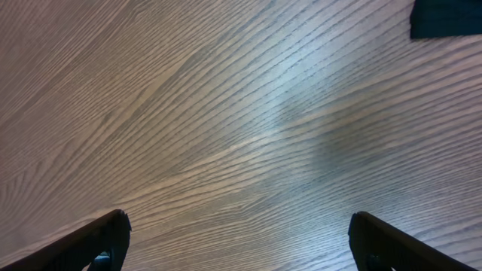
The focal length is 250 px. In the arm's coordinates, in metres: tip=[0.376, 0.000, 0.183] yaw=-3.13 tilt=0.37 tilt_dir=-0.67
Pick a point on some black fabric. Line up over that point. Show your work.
Black fabric: at (442, 18)
Where the gripper would land: (289, 133)
Offset right in the image ≈ 0.127 m
Offset up in the image ≈ 0.111 m
Image right, in the arm's axes = (cos(yaw), sin(yaw)) = (cos(-3.13), sin(-3.13)) = (-1.000, -0.012)
Image up, in the arm's axes = (-sin(yaw), cos(yaw)) = (0.012, -1.000)
Move = offset right × image right + offset up × image up = 0.127 × (-1.000, -0.012) + 0.111 × (0.012, -1.000) = (-0.126, -0.113) m
Target = tip + move = (0.376, 0.000) + (-0.126, -0.113) = (0.250, -0.113) m
Length of the move = √((-0.126)² + (-0.113)²) = 0.169 m
Lined up to begin with (within 0.02 m)? 0.169 ≥ 0.02, so no
